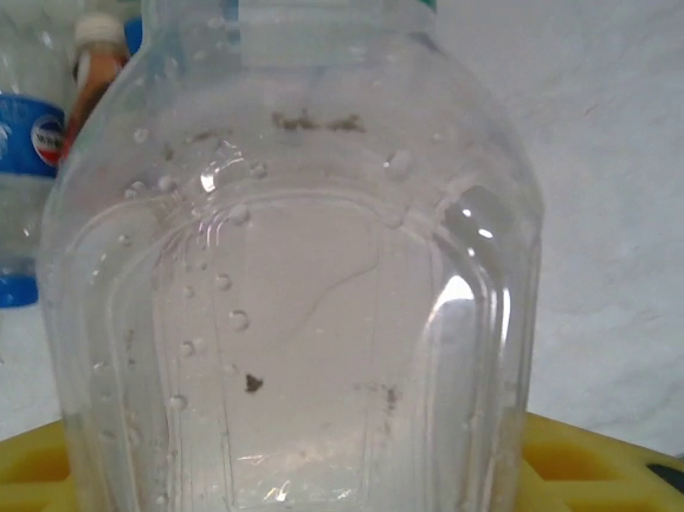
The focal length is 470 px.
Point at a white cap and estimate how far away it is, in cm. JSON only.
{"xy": [96, 26], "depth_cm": 26.9}
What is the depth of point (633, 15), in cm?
33.2
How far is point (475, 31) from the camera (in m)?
0.321
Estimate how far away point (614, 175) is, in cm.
32.3
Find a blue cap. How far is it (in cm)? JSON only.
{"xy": [14, 290], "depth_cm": 25.2}
